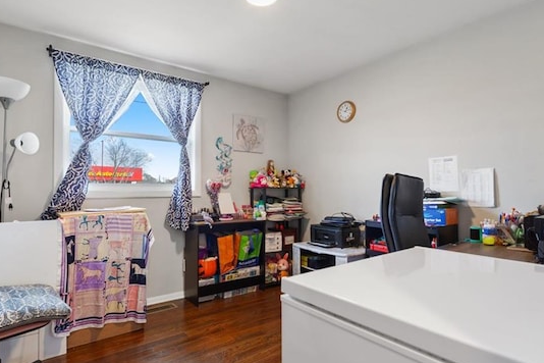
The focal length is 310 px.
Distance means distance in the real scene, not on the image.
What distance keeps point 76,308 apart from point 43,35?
2.23 m

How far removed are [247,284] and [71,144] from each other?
7.19 ft

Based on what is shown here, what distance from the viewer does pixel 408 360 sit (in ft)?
1.69

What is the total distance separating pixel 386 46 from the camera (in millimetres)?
2912

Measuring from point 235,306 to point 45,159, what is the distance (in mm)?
2135

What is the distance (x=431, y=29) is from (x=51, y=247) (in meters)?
3.35

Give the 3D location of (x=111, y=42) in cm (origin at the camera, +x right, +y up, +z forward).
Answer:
(-142, 122, 274)

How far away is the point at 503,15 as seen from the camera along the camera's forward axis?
2388 mm

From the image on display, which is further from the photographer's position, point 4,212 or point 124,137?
point 124,137

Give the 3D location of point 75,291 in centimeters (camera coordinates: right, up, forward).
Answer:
(-142, -80, 218)

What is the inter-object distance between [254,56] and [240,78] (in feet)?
1.89

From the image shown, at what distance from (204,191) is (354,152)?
1719 millimetres

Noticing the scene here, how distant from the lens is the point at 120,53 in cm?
295

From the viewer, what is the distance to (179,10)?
2292 mm

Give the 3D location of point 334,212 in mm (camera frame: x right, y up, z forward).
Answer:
(736, -370, 3618)

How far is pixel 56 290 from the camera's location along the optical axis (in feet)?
6.61

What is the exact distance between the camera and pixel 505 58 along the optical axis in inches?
92.9

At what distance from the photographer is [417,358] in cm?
50

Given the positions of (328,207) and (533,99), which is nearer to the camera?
(533,99)

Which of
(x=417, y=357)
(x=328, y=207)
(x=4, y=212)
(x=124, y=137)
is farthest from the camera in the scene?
(x=328, y=207)

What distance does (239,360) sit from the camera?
6.58 feet

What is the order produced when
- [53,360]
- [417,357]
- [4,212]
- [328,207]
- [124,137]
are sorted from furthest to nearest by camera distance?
[328,207]
[124,137]
[4,212]
[53,360]
[417,357]
